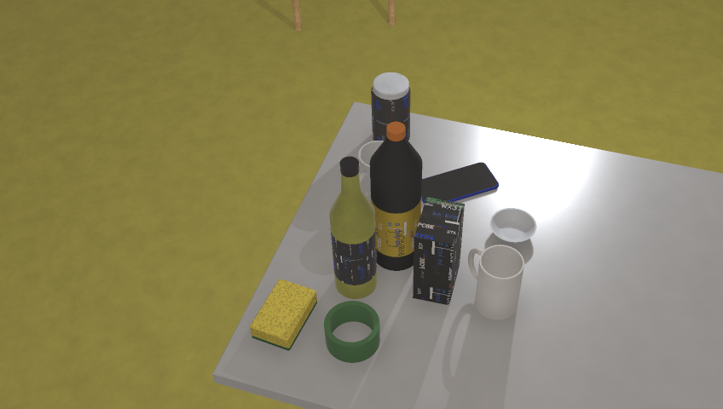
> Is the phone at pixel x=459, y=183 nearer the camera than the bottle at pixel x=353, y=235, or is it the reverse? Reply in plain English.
The bottle is closer.
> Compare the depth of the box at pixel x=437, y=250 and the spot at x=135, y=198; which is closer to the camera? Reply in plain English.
the box at pixel x=437, y=250
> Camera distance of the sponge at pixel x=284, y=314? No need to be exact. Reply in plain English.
It's 5 ft away.
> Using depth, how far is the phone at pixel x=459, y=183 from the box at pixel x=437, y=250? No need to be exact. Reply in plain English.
Around 1 ft.
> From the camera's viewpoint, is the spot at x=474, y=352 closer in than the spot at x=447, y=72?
Yes.
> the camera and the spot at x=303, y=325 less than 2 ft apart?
No.
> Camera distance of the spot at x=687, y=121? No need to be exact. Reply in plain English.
It's roughly 10 ft from the lens.
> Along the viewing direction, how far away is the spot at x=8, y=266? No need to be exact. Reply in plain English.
Looks like 9 ft.
